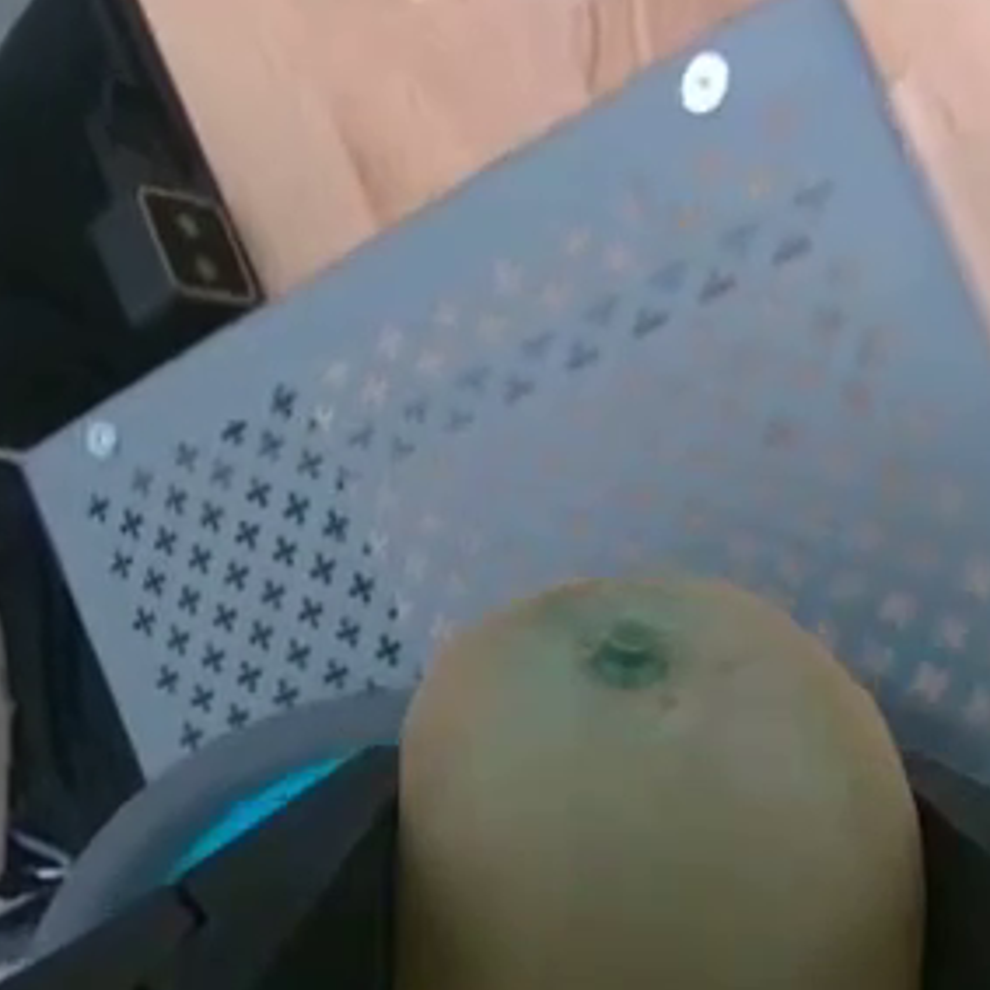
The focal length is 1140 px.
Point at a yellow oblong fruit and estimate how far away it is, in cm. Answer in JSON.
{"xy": [662, 865], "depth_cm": 8.0}
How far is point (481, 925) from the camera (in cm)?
8.4
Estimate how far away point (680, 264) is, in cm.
22.8
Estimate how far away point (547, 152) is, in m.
0.236
